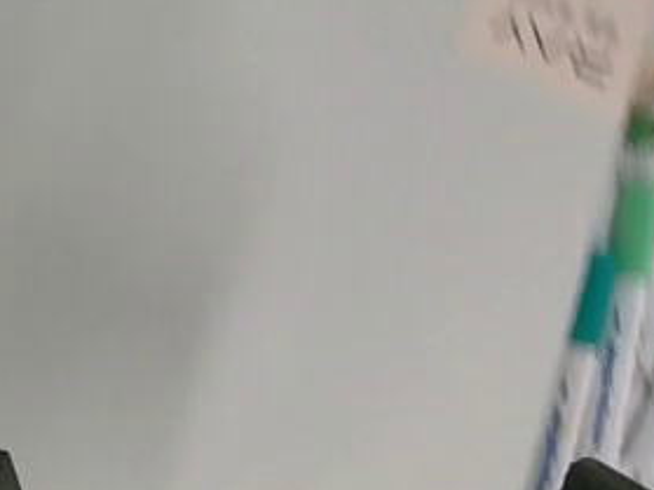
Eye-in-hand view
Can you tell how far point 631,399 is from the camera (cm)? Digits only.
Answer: 32.4
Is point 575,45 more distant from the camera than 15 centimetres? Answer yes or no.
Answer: yes
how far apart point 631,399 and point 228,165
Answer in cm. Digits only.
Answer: 15.5
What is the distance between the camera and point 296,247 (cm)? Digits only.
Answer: 26.4
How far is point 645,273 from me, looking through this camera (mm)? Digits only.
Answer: 316
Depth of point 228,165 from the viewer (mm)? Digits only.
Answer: 261
